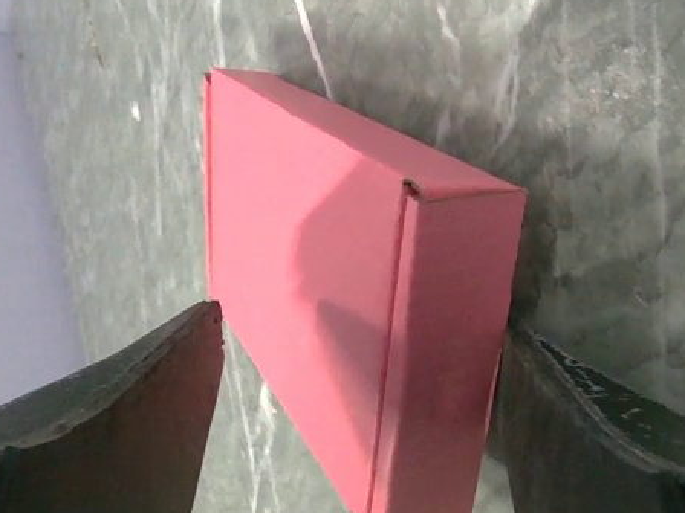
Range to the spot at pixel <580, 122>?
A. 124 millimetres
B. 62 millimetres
A
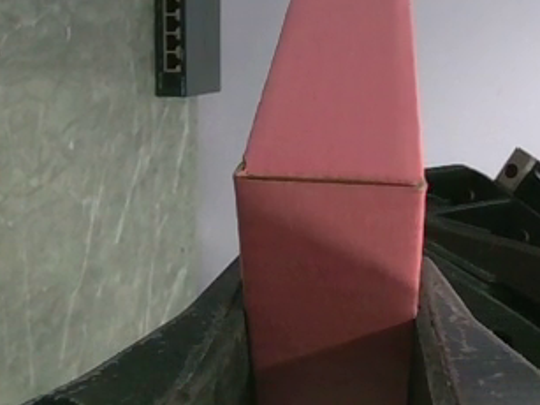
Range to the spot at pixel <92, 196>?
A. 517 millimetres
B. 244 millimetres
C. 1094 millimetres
A
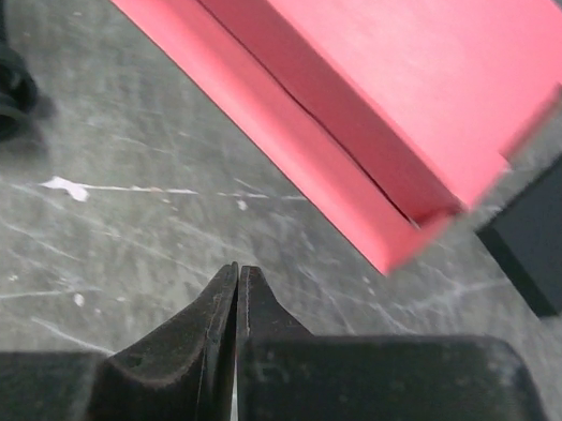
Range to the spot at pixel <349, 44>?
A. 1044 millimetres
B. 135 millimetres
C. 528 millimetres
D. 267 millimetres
B
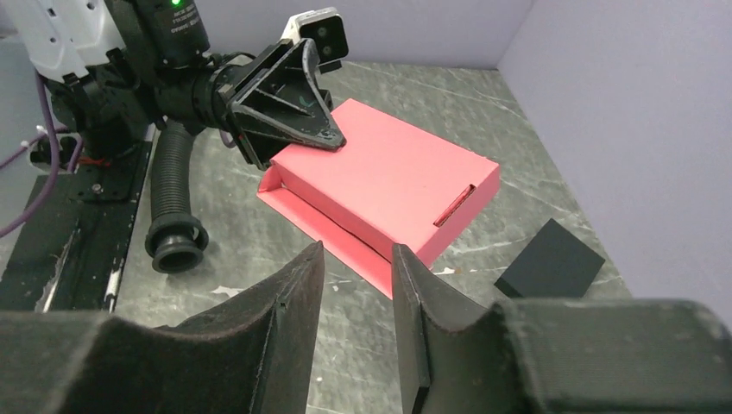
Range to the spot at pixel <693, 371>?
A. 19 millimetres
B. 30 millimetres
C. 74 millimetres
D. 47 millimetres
B
